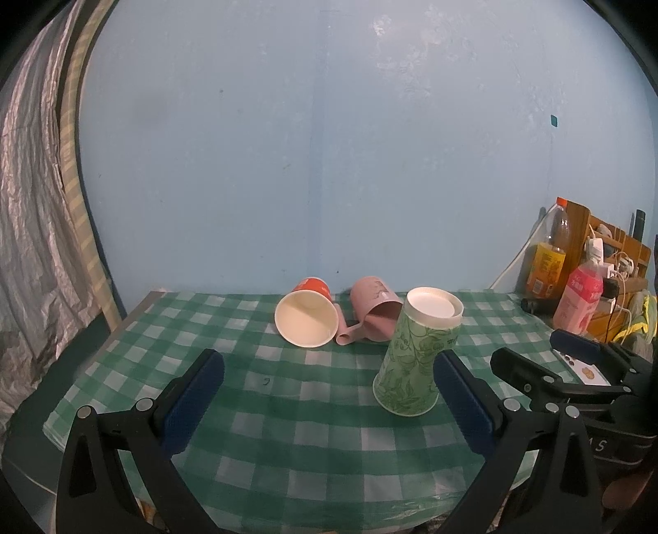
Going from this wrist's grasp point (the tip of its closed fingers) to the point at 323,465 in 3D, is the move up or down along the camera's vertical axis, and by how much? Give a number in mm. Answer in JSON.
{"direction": "down", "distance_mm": 145}

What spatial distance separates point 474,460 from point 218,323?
0.414m

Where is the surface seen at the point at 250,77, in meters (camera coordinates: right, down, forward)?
(-0.131, -0.341, 0.317)

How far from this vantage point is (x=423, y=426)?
0.768 ft

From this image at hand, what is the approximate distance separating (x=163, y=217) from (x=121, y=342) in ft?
0.820

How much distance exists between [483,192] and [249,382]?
53.5 centimetres

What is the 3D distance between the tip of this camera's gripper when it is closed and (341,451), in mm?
161

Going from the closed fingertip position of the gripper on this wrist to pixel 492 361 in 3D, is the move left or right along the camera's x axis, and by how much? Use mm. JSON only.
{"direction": "right", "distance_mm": 104}

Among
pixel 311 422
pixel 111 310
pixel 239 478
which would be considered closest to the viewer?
pixel 239 478

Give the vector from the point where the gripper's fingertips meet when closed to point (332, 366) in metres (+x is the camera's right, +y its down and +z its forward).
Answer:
(0.007, 0.085, 0.194)

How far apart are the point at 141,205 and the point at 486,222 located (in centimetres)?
71.9

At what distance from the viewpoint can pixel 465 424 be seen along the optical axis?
0.069 metres

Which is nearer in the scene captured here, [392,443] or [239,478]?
[239,478]

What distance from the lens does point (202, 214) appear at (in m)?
0.419

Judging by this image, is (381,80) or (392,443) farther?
(381,80)

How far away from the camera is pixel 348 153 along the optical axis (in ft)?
1.283

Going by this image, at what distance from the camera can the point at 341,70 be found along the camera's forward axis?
32.2 cm

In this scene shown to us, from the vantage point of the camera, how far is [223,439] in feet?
0.677

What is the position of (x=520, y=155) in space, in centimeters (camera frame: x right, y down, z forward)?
(42.7, -26.8, 38.7)

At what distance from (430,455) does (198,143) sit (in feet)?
1.845

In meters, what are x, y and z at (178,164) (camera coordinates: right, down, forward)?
(-0.272, -0.208, 0.373)

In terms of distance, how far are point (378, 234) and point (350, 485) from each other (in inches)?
15.73

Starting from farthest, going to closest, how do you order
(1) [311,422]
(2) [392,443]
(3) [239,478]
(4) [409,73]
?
(4) [409,73] > (1) [311,422] > (2) [392,443] > (3) [239,478]

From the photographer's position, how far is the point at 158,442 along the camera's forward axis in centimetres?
4.7

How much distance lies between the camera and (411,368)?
229 mm

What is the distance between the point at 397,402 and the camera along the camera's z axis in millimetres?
249
